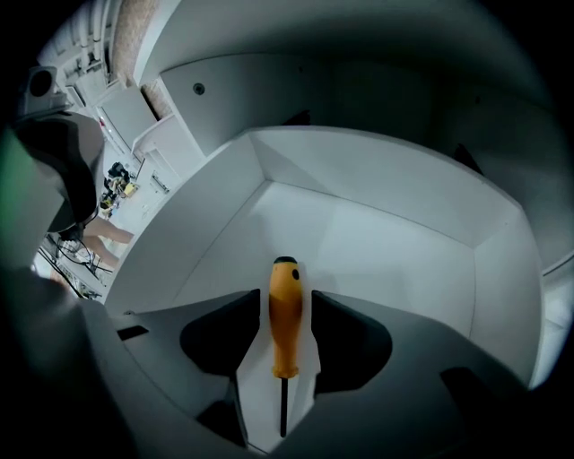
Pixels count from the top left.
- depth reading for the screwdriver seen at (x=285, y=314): 91mm
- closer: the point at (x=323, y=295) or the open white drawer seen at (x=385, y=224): the point at (x=323, y=295)
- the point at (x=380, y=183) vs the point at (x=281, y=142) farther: the point at (x=281, y=142)
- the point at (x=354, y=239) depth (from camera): 124mm
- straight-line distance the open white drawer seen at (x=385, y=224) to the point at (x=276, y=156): 144mm
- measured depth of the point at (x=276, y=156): 150mm
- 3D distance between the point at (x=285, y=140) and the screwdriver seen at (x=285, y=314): 161mm
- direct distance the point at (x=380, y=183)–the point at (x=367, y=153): 32mm
